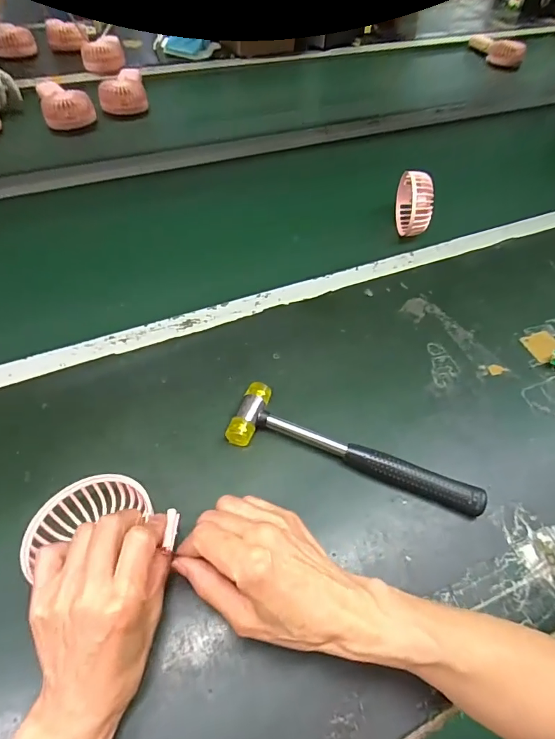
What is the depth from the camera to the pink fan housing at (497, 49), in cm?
113.9
